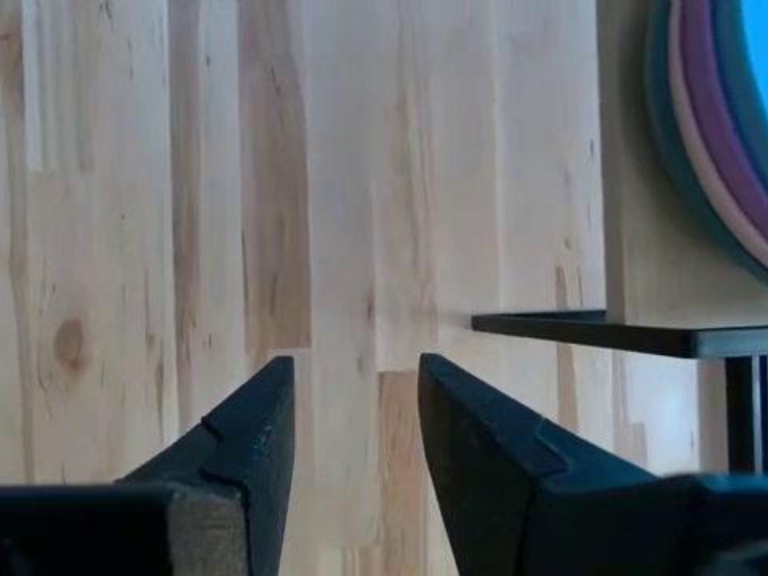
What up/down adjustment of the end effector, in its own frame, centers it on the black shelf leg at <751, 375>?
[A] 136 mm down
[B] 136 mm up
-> [A] 136 mm down
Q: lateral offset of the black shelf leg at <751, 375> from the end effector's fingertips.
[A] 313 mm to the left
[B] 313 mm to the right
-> [B] 313 mm to the right
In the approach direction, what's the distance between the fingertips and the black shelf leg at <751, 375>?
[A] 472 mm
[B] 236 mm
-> [B] 236 mm
